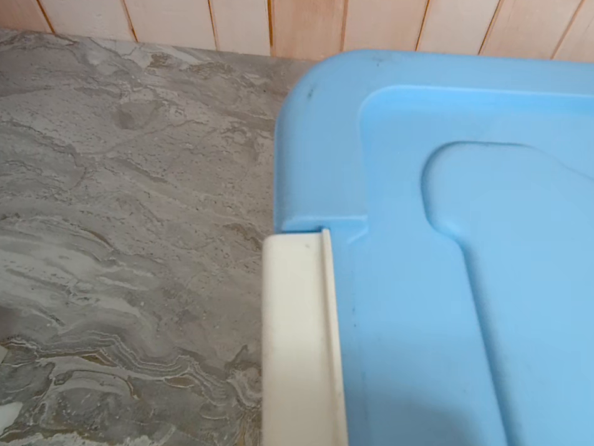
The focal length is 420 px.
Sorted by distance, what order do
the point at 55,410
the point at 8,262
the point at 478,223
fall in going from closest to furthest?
1. the point at 478,223
2. the point at 55,410
3. the point at 8,262

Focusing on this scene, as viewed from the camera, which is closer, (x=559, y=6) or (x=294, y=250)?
(x=294, y=250)

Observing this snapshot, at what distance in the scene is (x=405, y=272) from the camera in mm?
113

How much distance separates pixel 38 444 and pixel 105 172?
177 millimetres

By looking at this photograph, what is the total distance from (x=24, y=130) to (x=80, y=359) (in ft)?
0.607

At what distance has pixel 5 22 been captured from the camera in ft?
1.400

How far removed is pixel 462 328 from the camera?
0.344 ft

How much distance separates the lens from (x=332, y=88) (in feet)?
0.466

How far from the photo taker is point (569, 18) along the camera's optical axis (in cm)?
36.4

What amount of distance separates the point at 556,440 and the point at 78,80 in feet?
1.391

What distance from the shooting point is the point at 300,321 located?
0.343ft

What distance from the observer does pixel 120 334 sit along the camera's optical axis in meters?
0.290

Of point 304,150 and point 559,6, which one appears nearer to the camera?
point 304,150

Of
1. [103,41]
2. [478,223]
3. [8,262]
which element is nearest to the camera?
[478,223]

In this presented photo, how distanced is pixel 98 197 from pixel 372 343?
29.1cm

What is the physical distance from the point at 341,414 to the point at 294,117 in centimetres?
8.5

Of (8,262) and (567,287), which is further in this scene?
(8,262)

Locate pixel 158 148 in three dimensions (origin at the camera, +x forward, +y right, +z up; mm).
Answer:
(367, -105, 54)

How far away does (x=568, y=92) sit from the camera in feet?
0.480

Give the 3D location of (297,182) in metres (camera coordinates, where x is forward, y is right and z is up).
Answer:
(0.124, 0.001, 0.010)

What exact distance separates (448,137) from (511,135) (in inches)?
0.98

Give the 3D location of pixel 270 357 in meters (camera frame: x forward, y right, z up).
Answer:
(0.101, -0.006, -0.030)

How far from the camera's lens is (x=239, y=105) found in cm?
39.2
